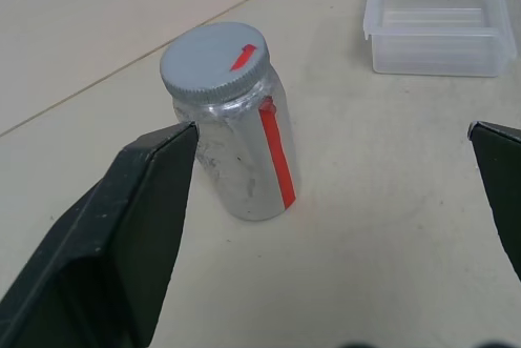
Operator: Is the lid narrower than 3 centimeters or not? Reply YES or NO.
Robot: NO
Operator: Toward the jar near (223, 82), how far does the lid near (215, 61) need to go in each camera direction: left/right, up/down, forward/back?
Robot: right by 0.4 centimeters, down by 1.0 centimeters and back by 0.6 centimeters
